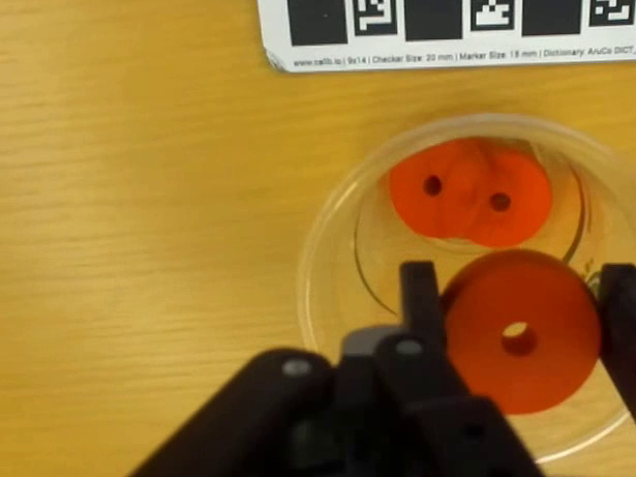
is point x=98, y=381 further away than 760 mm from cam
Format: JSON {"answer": false}
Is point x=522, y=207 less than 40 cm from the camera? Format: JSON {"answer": true}
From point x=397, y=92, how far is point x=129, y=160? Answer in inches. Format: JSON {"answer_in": 4.2}
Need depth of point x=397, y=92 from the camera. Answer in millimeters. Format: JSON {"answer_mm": 275}
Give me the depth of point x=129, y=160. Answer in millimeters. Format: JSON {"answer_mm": 301}
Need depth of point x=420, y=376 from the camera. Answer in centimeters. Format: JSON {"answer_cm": 11.8}
